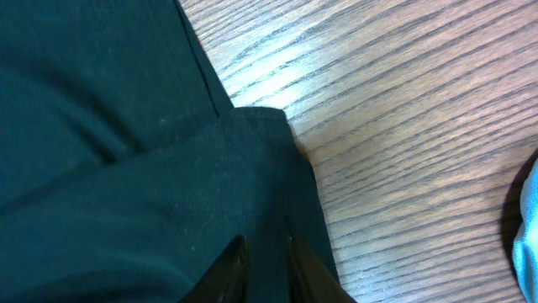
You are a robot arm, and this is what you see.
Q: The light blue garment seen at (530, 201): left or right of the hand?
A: right
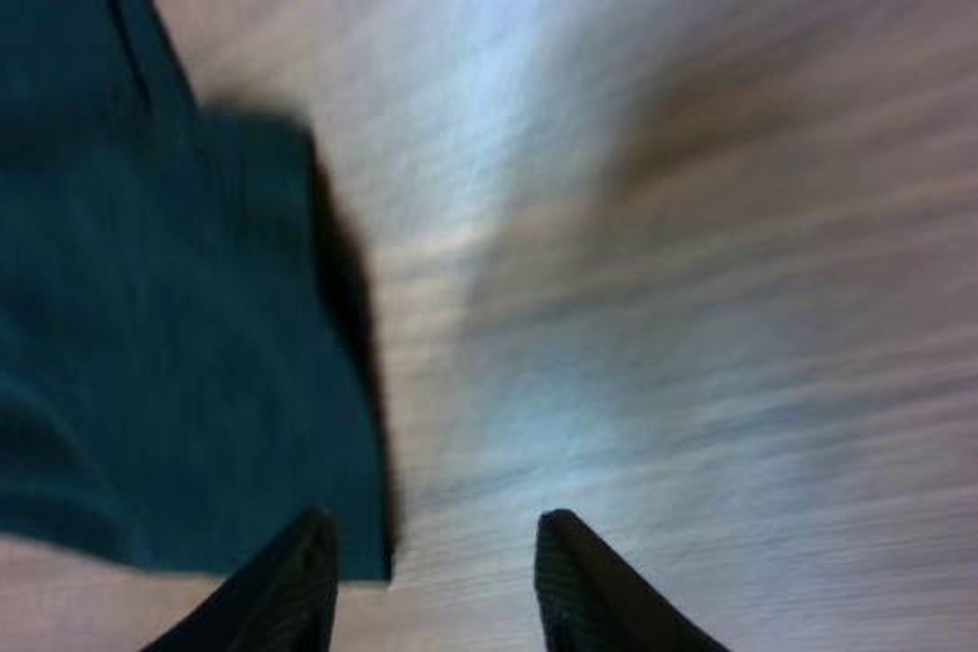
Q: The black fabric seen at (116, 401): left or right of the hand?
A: left
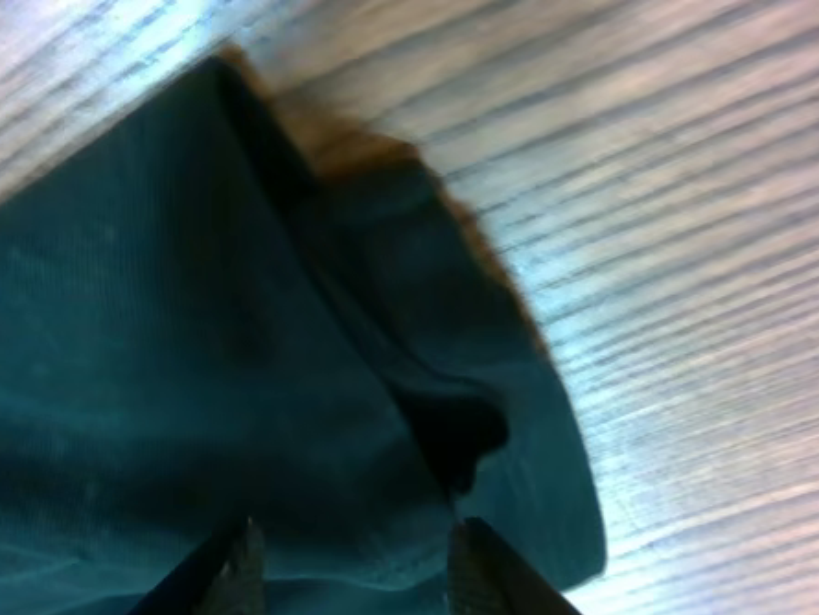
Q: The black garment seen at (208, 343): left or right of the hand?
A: left
